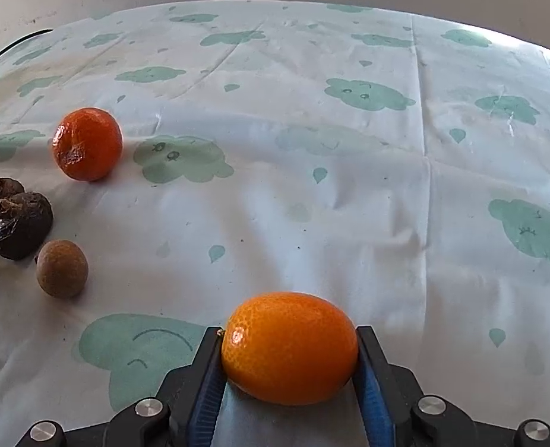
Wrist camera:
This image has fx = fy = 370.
**does the small orange seen at (x=288, y=347) exceed 200 millimeters in distance from the camera
Answer yes or no.**
no

**I want to know how far the surface at (x=62, y=104) is from the camera.**
approx. 278 millimeters

**What's the range from the camera to the surface at (x=406, y=128)?**
approx. 218 millimeters

